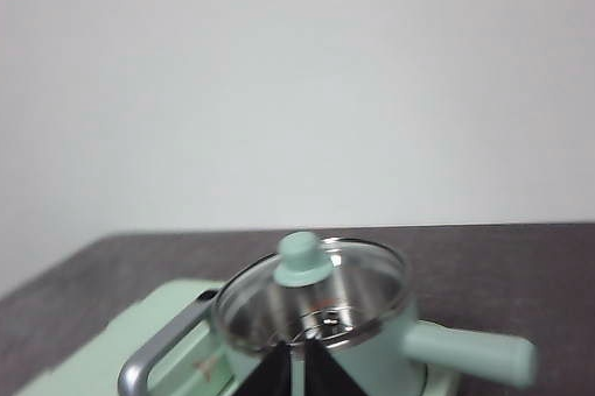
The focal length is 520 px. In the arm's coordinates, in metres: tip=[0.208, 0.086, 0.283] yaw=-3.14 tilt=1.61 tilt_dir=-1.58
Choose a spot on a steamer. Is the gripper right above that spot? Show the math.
Steamer: at (362, 361)
Where the gripper would land: below the picture
Offset right in the picture ≈ 0.011 m
Offset up in the picture ≈ 0.199 m
Picture right, in the arm's axes = (cos(yaw), sin(yaw)) = (cos(-3.14), sin(-3.14)) = (-1.000, -0.002)
Picture up, in the arm's axes = (-sin(yaw), cos(yaw)) = (0.002, -1.000)
Move = offset right × picture right + offset up × picture up = 0.011 × (-1.000, -0.002) + 0.199 × (0.002, -1.000) = (-0.011, -0.199) m
Target = tip + move = (0.208, 0.086) + (-0.011, -0.199) = (0.197, -0.113) m
Length of the move = √((-0.011)² + (-0.199)²) = 0.199 m
Lined up (within 0.02 m)? 0.199 ≥ 0.02, so no
